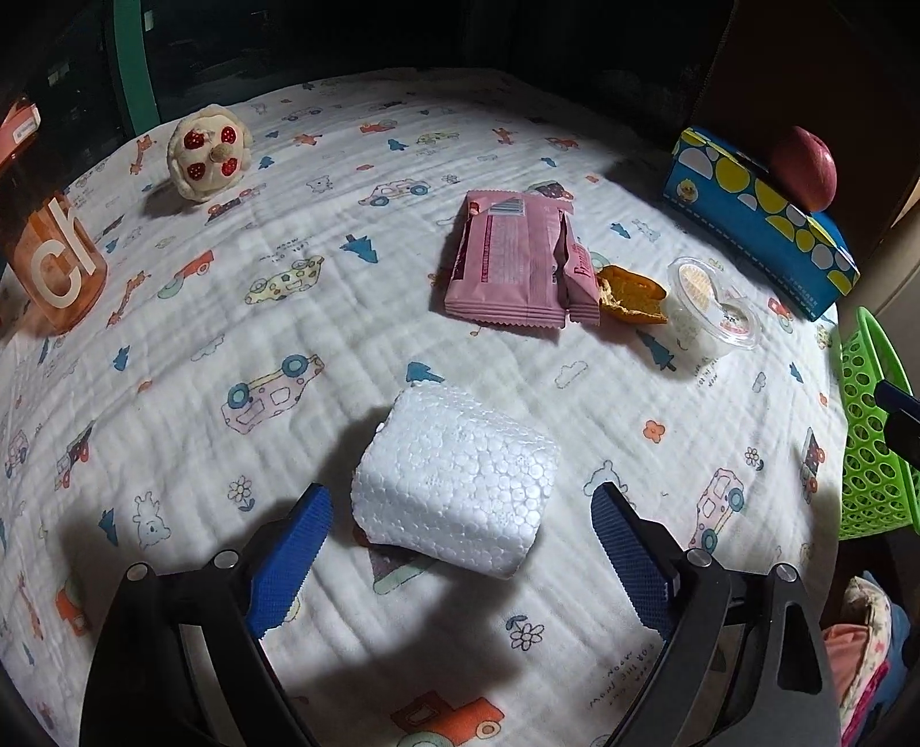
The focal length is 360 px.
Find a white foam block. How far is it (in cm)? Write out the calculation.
Location: (455, 480)
Edges: (366, 447), (543, 512)
Apparent size = √((543 − 366)² + (512 − 447)²) = 189 px
Actual size ≈ 6.0 cm
Depth = focal length × actual size ÷ apparent size = 360 × 6.0 ÷ 189 = 11.4 cm
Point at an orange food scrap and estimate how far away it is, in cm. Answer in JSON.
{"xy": [633, 295], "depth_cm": 17.8}
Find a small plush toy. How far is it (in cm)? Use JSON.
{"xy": [209, 153], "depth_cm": 17.6}
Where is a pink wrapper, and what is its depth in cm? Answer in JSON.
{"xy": [509, 259], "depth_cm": 17.1}
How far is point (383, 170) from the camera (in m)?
0.242
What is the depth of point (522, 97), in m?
0.404
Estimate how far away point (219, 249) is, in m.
0.186
